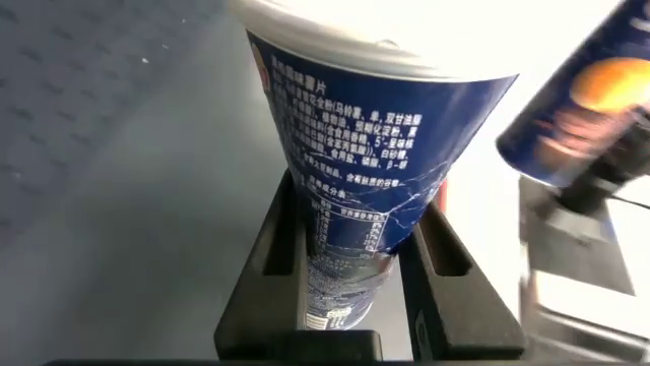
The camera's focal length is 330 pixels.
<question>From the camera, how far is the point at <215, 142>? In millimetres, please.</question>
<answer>approximately 296 mm</answer>
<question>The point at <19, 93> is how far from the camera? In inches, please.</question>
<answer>approximately 8.3 in</answer>
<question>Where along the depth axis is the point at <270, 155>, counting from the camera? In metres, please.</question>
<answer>approximately 0.299 m</answer>
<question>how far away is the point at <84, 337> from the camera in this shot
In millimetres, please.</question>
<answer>approximately 197 mm</answer>
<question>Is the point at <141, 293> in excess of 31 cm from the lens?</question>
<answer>nope</answer>
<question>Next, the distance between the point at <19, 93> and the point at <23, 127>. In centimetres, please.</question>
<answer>approximately 2.3 cm</answer>
